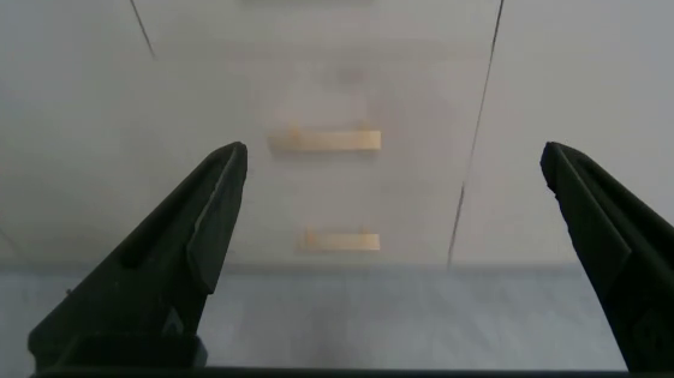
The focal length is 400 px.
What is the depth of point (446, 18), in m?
0.436
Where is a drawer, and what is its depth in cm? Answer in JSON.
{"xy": [403, 6], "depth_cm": 42.7}
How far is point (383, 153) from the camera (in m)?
0.574
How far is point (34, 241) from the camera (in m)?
0.746
